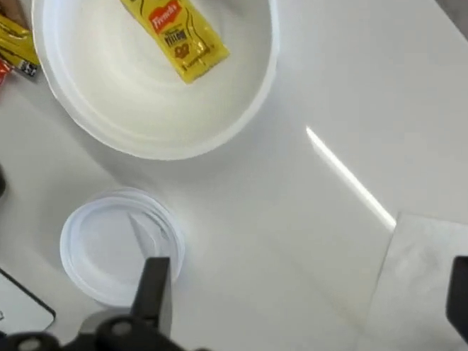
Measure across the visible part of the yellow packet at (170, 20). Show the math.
Actual size ≈ 3.6 cm
Opposite edges: (151, 35), (192, 4)
Size in the image = sqrt((192 - 151)^2 + (35 - 4)^2) = 51 px
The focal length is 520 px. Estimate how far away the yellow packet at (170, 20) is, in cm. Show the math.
Distance from the camera = focal length * actual size / size in the image = 520 * 3.6 / 51 = 36.7 cm
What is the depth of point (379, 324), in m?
0.450
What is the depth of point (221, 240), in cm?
43.0
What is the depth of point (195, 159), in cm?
40.5
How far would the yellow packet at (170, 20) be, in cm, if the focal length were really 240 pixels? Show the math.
Distance from the camera = focal length * actual size / size in the image = 240 * 3.6 / 51 = 16.9 cm
